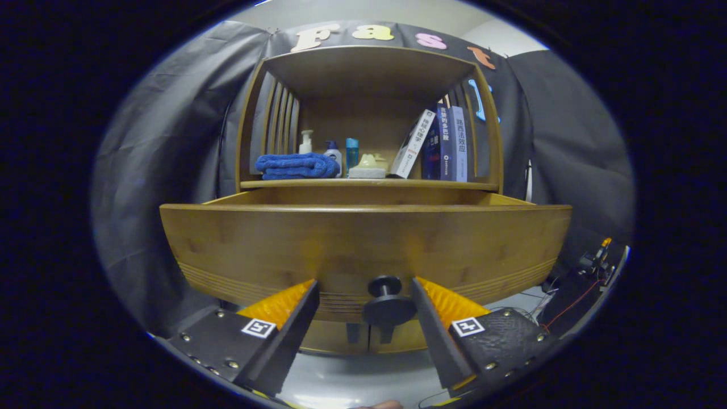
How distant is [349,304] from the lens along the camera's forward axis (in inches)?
5.70

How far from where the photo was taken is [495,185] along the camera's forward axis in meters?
0.319

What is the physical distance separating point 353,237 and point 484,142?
0.813 m

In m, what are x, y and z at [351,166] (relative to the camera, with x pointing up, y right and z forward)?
(0.165, -0.050, 0.572)

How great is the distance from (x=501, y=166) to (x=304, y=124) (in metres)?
0.663

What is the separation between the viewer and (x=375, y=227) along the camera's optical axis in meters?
0.127

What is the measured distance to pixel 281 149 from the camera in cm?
49.0

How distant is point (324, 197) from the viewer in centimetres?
36.4

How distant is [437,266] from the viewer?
138 mm

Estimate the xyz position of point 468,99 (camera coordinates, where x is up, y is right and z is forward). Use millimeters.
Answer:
(365, 284, 370)

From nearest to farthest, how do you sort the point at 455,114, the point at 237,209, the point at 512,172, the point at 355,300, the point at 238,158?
1. the point at 237,209
2. the point at 355,300
3. the point at 238,158
4. the point at 455,114
5. the point at 512,172

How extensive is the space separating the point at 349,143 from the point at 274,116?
25.3 cm

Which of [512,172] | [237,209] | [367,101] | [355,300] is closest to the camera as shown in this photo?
[237,209]

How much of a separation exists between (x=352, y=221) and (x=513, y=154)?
1.031m

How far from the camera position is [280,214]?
124 millimetres

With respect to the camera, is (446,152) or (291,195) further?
(446,152)

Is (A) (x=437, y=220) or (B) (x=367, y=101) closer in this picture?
(A) (x=437, y=220)

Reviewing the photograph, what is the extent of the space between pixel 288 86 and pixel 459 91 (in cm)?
54.6

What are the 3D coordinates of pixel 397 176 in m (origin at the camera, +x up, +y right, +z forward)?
(0.113, 0.083, 0.509)

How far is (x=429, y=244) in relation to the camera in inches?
5.22

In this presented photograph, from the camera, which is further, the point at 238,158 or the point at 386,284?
the point at 238,158

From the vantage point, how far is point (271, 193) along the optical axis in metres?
0.348

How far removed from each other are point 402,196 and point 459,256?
0.786 ft
